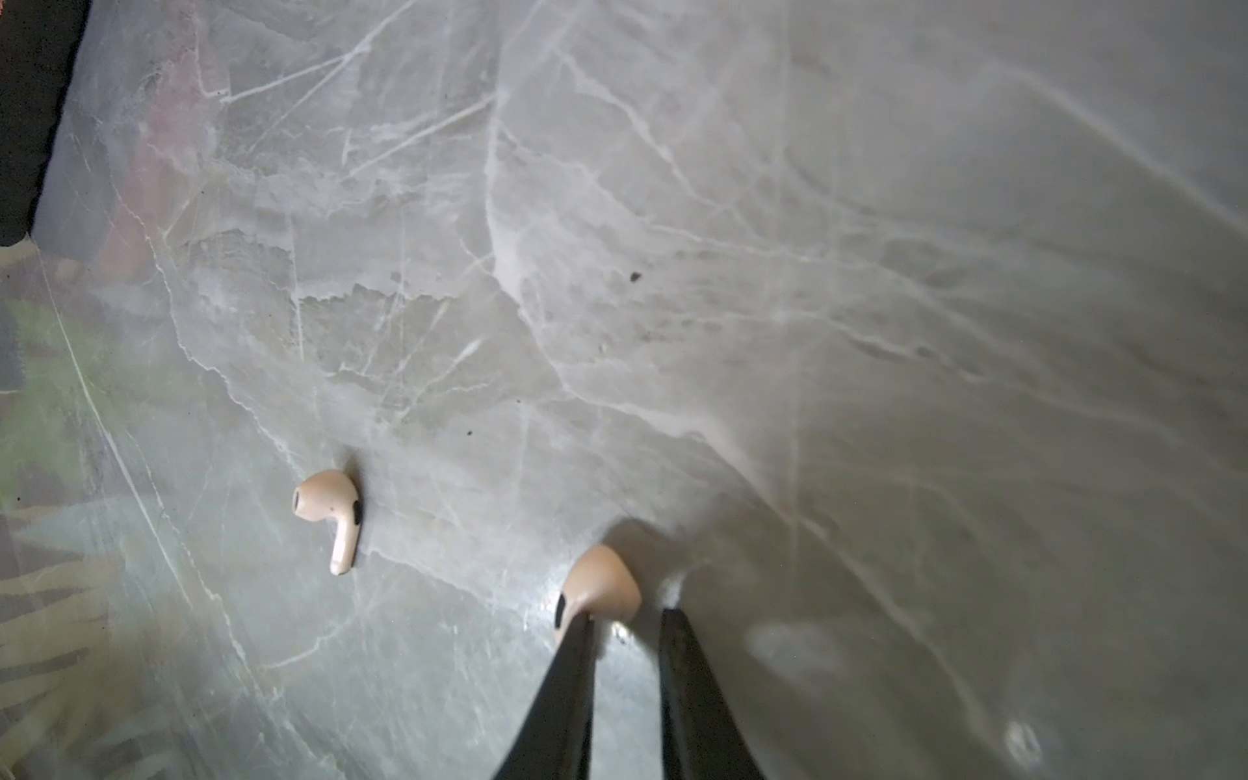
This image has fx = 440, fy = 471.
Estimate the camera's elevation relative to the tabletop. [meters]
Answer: 0.093 meters
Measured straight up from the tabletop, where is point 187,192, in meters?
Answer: 0.000 meters
